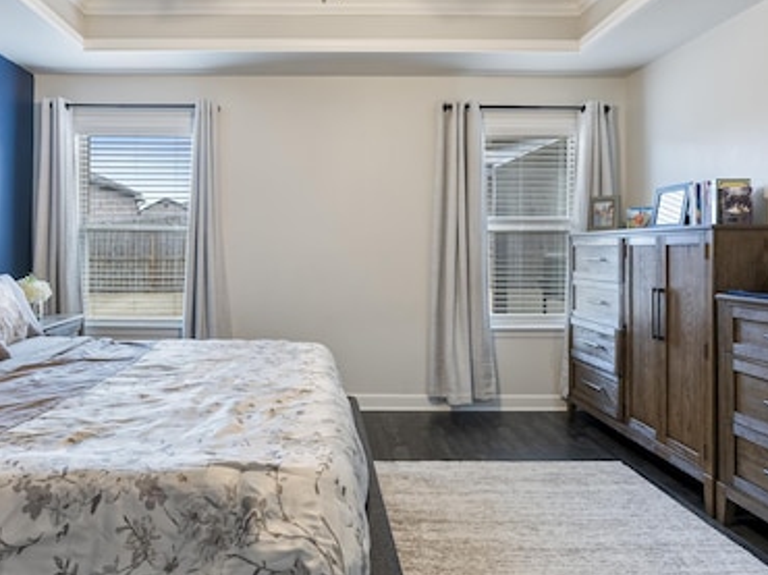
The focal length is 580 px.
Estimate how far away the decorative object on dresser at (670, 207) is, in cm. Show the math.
Edge pixels: (671, 185), (671, 226)
Real span ≈ 24.1 cm
Span in pixels = 226 − 185 = 41 px
Depth = focal length × real span / span in pixels = 580 × 24.1 / 41 = 340.9 cm
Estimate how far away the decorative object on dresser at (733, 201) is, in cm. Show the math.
Edge pixels: (733, 178), (733, 224)
Real span ≈ 23.6 cm
Span in pixels = 224 − 178 = 46 px
Depth = focal length × real span / span in pixels = 580 × 23.6 / 46 = 297.6 cm
